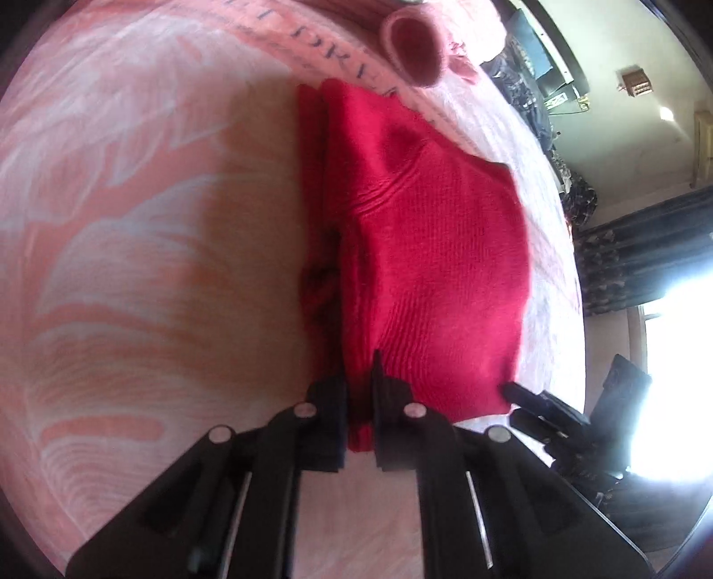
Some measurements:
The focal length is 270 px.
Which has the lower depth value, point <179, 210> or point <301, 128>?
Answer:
Point <179, 210>
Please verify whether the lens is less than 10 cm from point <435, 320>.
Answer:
No
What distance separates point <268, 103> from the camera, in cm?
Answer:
~15.0 cm
